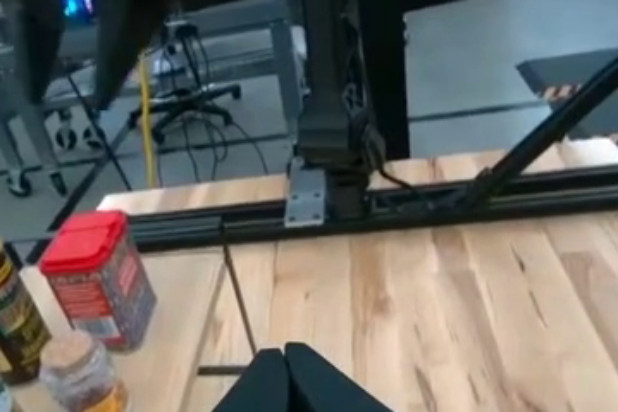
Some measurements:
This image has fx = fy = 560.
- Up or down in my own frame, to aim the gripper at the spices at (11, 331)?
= down
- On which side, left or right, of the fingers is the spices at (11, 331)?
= left
